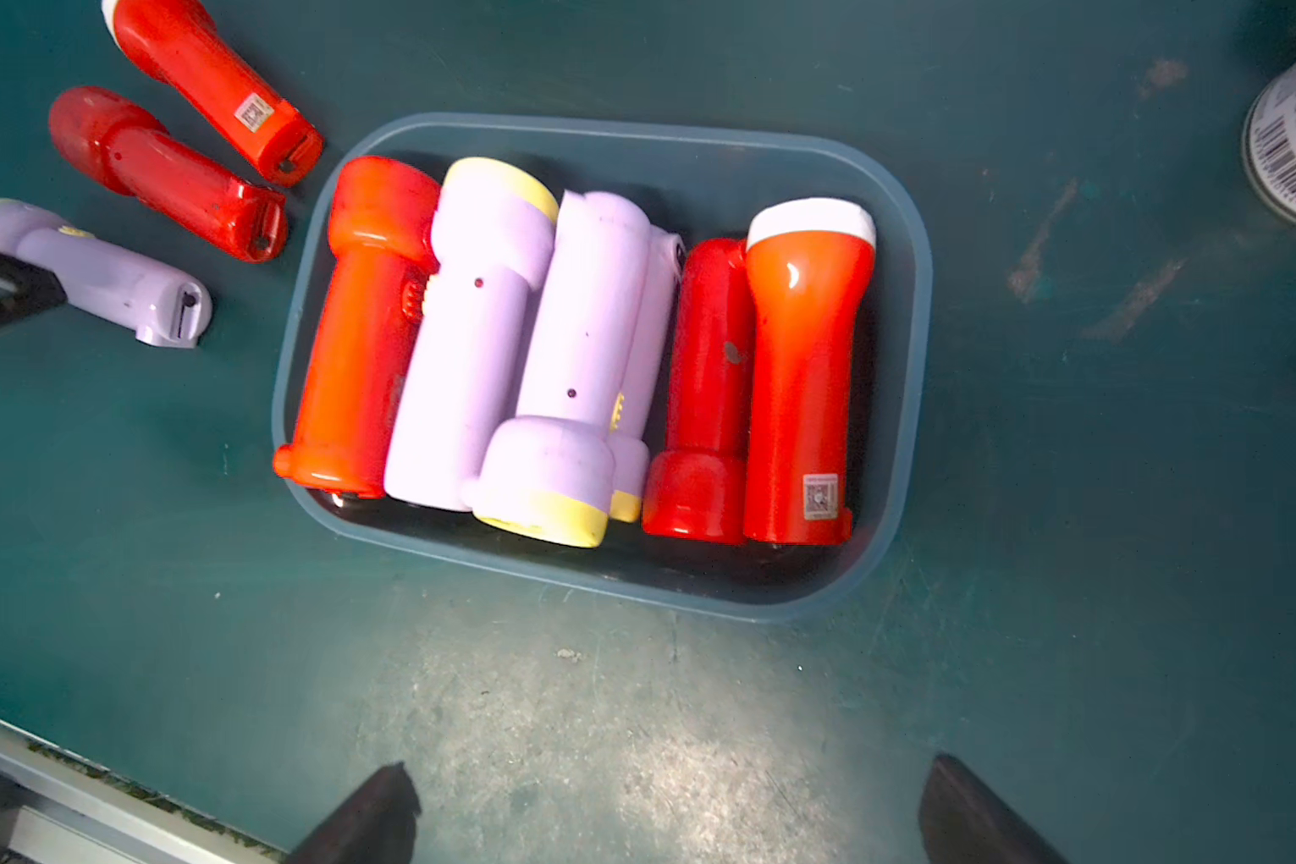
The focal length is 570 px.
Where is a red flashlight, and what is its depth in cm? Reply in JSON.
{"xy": [111, 139], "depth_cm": 29.0}
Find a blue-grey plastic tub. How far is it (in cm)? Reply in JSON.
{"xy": [697, 178], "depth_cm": 22.9}
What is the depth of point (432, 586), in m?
0.283
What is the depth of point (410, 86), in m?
0.313
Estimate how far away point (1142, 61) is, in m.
0.260
